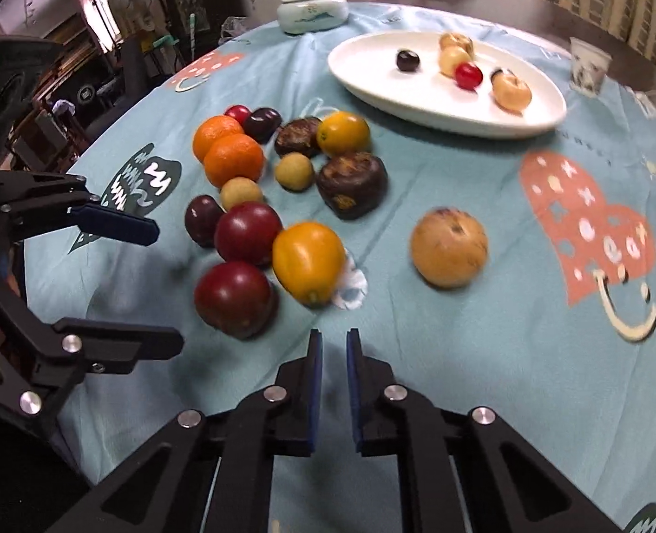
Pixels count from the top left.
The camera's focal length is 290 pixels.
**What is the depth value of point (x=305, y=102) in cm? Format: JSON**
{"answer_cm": 25.0}

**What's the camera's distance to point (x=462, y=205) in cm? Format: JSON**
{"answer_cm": 16.7}

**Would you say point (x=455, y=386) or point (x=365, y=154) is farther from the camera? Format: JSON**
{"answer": "point (x=365, y=154)"}

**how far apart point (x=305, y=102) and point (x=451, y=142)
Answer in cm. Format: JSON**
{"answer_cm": 14.7}

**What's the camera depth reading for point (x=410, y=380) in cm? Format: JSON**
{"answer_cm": 12.7}

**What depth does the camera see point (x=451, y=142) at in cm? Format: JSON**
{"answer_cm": 19.5}

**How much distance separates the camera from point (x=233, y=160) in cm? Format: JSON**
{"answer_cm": 17.9}

